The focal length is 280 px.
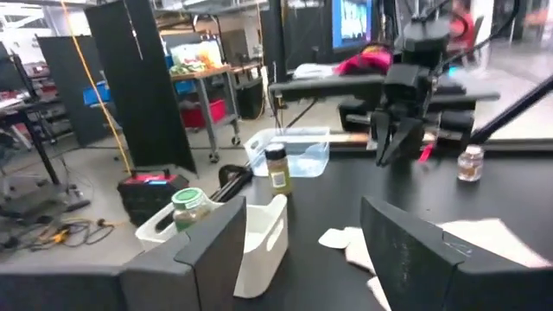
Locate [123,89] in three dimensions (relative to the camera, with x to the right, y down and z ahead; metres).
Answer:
(-1.612, -0.715, 2.890)

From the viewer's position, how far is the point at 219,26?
16.579ft

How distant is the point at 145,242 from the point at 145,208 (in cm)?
185.4

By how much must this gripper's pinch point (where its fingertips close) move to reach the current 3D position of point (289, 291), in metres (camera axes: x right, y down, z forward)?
(0.004, 0.155, 0.253)

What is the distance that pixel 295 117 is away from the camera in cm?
426.2

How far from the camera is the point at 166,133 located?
2866 mm

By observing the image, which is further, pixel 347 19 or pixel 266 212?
pixel 347 19

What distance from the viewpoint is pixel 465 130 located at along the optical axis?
37.2 centimetres

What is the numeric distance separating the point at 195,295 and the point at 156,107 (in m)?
3.003

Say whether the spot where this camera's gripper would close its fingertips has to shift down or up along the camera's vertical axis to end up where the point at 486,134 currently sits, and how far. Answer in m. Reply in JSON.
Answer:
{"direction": "up", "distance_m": 0.073}

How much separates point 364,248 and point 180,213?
0.272 m

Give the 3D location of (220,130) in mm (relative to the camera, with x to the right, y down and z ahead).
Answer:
(-797, -385, 3837)

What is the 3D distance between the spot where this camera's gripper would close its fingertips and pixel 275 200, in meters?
0.332

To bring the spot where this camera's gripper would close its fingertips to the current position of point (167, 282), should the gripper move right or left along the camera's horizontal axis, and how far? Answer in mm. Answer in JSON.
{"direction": "left", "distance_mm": 30}

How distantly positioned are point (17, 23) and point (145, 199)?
5117 mm

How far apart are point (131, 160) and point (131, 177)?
5.251 feet

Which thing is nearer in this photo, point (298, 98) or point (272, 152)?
point (272, 152)

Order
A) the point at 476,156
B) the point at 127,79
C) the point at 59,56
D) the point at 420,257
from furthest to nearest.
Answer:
the point at 59,56 → the point at 127,79 → the point at 476,156 → the point at 420,257

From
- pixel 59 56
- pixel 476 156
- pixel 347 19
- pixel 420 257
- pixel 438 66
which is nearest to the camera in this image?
pixel 420 257

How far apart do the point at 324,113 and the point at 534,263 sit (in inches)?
158.56

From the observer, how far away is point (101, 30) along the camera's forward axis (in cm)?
273.2

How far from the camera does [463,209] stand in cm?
46.4

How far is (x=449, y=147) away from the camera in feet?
1.352

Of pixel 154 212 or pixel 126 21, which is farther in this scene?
pixel 126 21

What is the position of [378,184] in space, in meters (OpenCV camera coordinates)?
(0.206, 0.055, 0.580)

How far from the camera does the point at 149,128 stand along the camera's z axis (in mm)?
2948

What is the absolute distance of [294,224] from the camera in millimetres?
499
